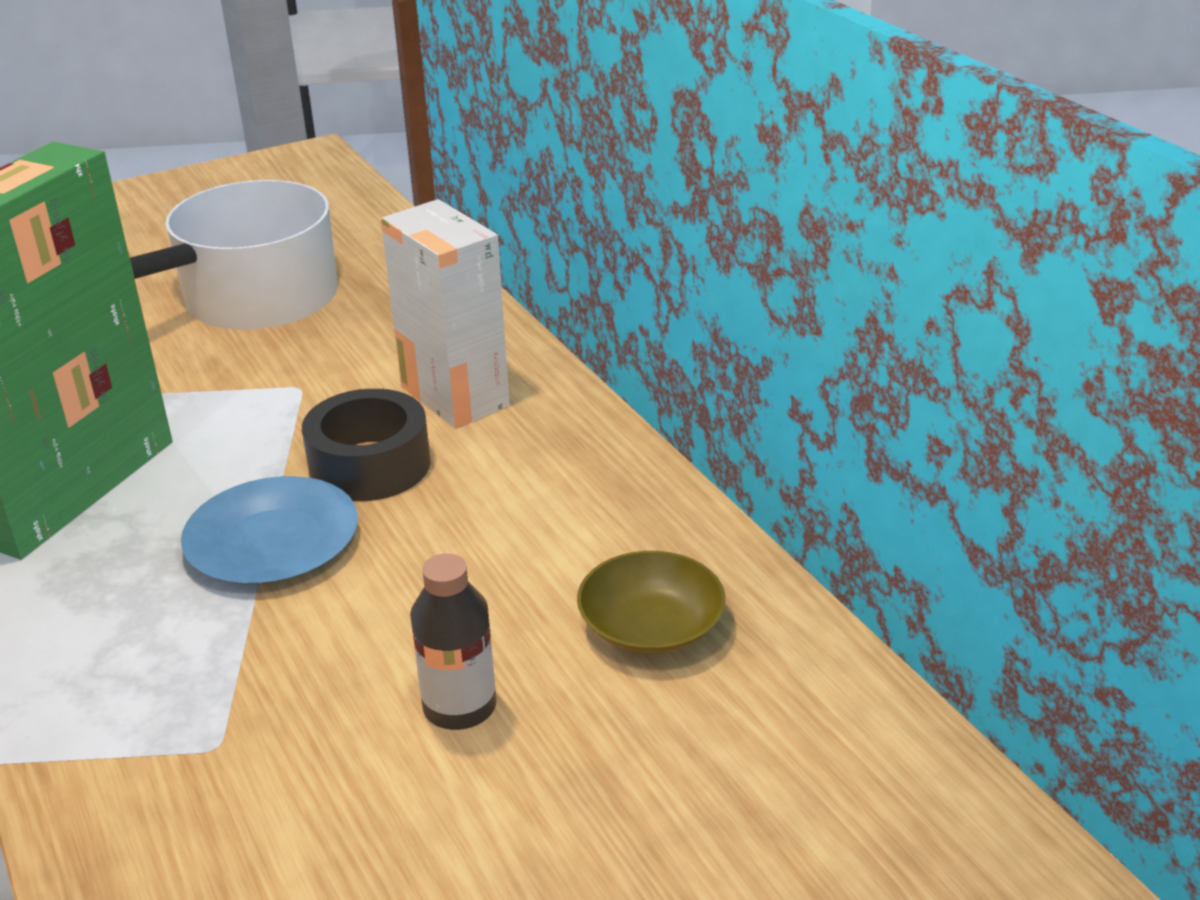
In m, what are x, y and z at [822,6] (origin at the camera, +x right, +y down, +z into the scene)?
(0.179, -0.356, 1.137)

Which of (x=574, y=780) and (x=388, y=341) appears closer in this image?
(x=574, y=780)

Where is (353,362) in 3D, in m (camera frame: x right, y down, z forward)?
(-0.248, -0.088, 1.427)

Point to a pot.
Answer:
(249, 272)

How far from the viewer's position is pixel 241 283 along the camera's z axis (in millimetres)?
1456

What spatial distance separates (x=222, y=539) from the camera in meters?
1.184

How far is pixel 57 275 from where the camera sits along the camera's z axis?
1137mm

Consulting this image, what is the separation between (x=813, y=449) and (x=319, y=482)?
1.515 feet

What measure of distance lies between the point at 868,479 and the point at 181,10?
2.917 meters

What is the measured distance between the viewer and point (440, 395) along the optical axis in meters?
1.320

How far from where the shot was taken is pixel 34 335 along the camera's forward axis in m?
1.129

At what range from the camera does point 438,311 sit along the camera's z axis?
125.9 centimetres

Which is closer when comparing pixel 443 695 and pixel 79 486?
pixel 443 695

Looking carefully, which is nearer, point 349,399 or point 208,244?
point 349,399

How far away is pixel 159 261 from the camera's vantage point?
141.0 cm

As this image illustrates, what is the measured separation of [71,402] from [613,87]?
644 mm

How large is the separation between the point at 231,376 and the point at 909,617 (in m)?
0.697

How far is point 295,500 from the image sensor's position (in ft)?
4.005
